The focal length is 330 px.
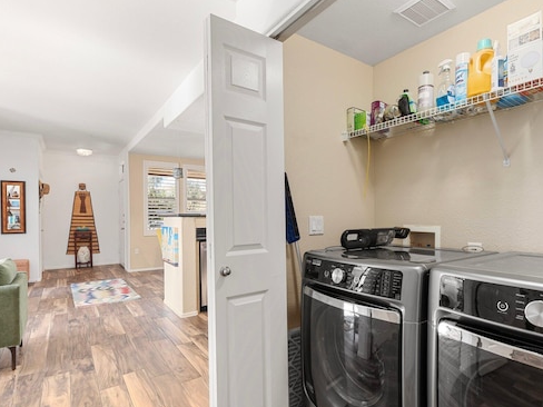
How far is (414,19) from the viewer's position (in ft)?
5.91

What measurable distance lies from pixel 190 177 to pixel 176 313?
4118 mm

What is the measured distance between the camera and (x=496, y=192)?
165 cm

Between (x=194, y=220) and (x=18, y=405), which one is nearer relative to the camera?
(x=18, y=405)

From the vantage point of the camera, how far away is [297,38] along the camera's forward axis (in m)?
2.00

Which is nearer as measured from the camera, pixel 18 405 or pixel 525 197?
pixel 525 197

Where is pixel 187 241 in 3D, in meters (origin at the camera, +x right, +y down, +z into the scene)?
(-1.01, 0.48, 4.08)

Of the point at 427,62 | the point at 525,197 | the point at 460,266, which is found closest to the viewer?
the point at 460,266

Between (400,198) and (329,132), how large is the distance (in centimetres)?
65

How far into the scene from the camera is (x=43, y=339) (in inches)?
130

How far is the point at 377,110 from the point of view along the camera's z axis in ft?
6.60

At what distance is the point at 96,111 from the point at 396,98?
4.14m

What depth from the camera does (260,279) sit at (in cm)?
157

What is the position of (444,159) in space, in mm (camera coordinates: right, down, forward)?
(1037, -262, 1885)

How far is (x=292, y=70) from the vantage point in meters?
1.96

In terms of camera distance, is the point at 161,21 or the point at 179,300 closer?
the point at 161,21

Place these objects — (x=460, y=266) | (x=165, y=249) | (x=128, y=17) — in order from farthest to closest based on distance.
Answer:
(x=165, y=249)
(x=128, y=17)
(x=460, y=266)

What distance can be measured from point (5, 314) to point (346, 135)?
9.51ft

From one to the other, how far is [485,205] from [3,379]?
3469mm

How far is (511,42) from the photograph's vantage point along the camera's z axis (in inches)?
53.0

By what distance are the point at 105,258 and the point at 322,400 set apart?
25.1ft

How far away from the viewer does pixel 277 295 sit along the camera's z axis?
1.63 metres

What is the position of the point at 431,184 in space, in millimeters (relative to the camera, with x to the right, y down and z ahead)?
(995, -120, 1961)
